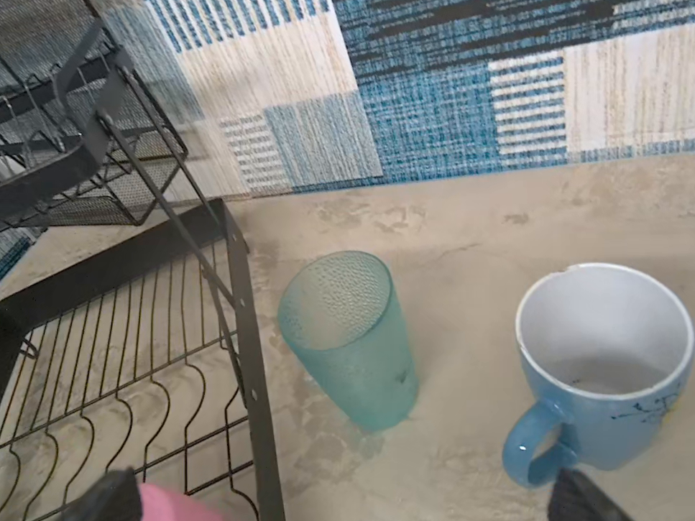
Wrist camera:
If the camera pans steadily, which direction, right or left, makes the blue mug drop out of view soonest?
Left.

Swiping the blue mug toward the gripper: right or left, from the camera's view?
Left.

